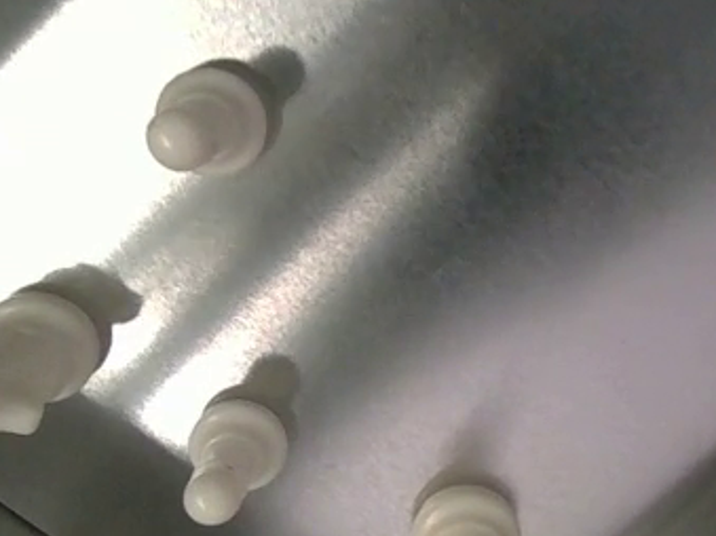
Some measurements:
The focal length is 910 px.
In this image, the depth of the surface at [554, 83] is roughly 14.3 cm.
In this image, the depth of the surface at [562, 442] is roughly 16.1 cm.
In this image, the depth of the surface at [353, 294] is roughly 15.5 cm.
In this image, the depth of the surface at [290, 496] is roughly 16.7 cm.
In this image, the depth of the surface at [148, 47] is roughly 14.7 cm.
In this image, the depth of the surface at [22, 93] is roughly 15.0 cm.
